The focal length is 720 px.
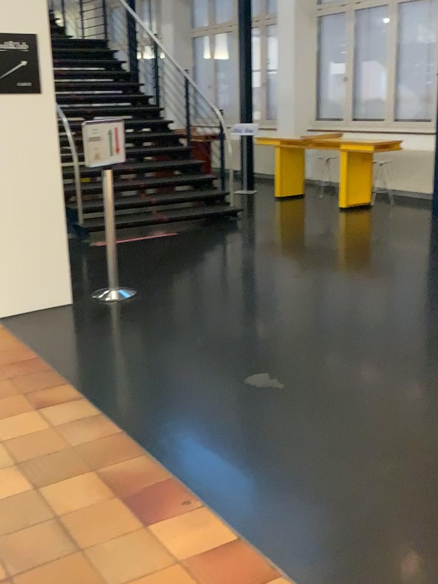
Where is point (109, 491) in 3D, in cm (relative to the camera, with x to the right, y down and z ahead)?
(-44, 79, 288)

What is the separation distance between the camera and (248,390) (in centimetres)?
384

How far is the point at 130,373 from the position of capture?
13.6 feet

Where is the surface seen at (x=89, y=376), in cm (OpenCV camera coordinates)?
(-74, 48, 412)

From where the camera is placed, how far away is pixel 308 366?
4.13m

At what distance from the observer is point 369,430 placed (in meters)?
3.35

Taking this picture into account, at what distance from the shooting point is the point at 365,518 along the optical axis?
2.66 meters

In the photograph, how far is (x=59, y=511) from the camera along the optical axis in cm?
274

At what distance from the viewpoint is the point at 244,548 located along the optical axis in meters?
2.50

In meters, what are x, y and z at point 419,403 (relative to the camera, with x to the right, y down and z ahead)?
(1.01, 0.56, 3.64)

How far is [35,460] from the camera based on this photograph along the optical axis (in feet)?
10.3

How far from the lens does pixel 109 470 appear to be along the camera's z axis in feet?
9.96
